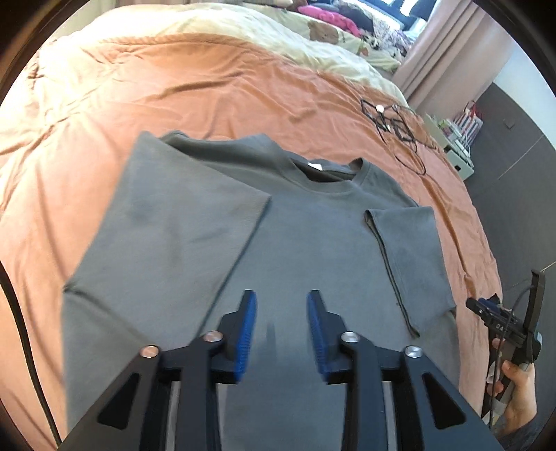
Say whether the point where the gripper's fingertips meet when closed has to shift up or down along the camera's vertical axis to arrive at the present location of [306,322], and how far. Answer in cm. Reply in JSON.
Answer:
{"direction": "down", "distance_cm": 4.6}

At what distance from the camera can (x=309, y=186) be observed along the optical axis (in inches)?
11.22

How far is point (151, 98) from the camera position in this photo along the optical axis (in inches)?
11.53

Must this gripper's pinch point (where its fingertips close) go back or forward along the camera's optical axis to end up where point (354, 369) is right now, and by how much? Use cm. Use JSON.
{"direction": "back", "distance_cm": 7.1}

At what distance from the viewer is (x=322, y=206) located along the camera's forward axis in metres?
0.275

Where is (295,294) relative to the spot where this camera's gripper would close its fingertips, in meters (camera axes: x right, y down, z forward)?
(0.017, 0.019, 0.079)

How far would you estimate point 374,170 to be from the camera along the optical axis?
1.060 ft

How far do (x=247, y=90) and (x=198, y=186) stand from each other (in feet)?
0.983

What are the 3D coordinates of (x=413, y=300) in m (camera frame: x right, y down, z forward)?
(0.188, 0.083, 0.247)

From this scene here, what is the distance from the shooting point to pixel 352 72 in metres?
0.539

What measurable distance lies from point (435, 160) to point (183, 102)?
74.6 centimetres

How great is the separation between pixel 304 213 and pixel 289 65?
523 millimetres

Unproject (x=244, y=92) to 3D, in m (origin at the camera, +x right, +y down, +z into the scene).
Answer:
(-0.071, -0.310, 0.366)

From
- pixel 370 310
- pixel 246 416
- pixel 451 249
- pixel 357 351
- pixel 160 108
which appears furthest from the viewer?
pixel 451 249

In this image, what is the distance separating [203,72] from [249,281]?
1.623ft

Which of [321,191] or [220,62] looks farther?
[220,62]

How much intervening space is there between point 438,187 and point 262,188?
0.498m

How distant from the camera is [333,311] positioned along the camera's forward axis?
21.3 cm

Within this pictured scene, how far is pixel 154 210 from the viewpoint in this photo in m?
0.197

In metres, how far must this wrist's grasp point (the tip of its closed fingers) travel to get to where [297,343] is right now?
0.086

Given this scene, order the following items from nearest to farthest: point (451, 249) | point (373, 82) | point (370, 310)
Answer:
point (370, 310), point (451, 249), point (373, 82)

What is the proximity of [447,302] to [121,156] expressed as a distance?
548 millimetres

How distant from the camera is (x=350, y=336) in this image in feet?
0.244

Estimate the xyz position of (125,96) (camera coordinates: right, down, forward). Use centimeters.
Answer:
(-31.7, -30.0, 28.0)

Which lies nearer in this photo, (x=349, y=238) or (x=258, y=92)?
(x=349, y=238)

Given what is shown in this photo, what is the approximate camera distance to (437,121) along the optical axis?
39.48 inches

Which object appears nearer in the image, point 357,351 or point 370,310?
point 357,351
